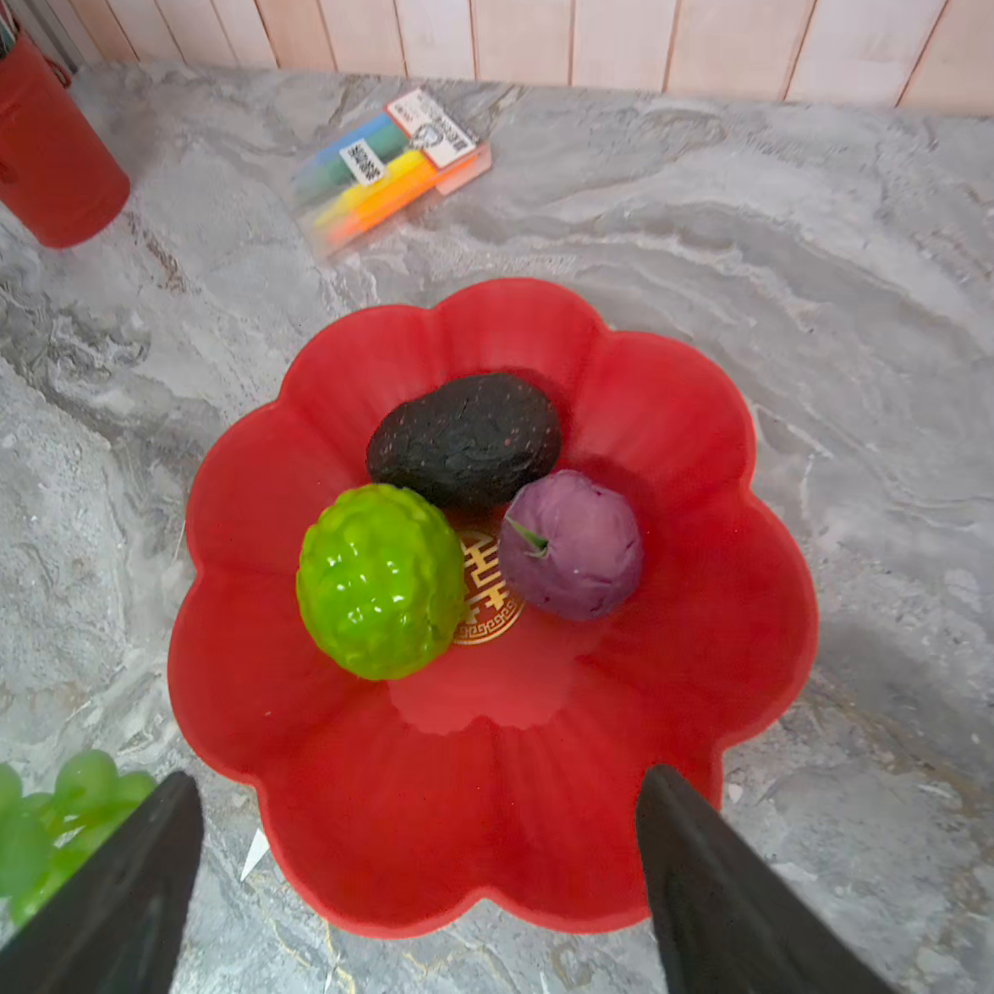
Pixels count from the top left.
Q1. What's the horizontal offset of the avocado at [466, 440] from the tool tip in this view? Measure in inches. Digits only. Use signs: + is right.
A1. +0.7

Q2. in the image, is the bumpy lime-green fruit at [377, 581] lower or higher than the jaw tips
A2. higher

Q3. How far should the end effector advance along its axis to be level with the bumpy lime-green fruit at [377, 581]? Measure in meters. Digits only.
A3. 0.114

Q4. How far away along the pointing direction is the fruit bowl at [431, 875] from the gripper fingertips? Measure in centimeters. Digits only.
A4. 5.5

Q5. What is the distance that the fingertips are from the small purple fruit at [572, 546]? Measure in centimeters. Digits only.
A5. 14.0

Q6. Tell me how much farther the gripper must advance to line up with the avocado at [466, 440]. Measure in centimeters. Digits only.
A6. 17.0

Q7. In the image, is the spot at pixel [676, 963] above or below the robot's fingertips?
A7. below

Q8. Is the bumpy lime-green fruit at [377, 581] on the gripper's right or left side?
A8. left

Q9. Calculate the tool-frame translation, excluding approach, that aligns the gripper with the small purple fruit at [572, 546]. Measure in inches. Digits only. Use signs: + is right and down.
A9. +2.2, +1.2

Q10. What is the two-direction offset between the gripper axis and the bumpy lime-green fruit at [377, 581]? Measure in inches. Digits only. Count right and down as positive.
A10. -0.7, +1.6

